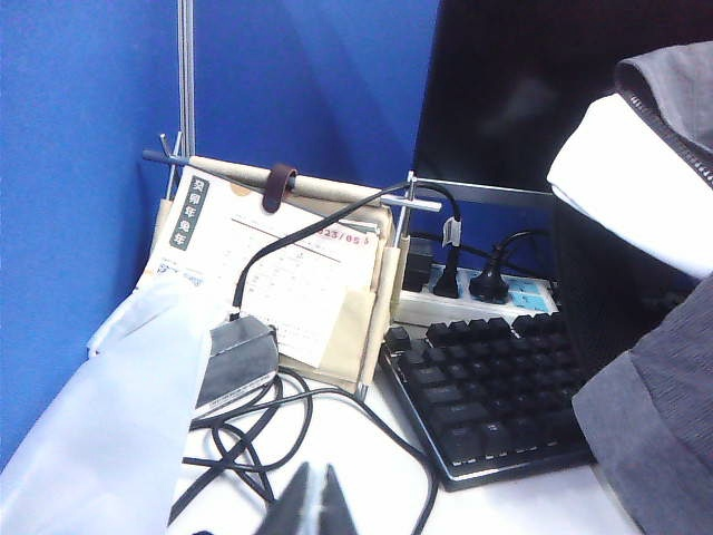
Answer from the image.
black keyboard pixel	<490, 390>
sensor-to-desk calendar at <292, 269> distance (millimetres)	393
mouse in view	False
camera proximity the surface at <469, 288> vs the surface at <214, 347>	surface at <214, 347>
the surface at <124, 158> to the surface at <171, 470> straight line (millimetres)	258
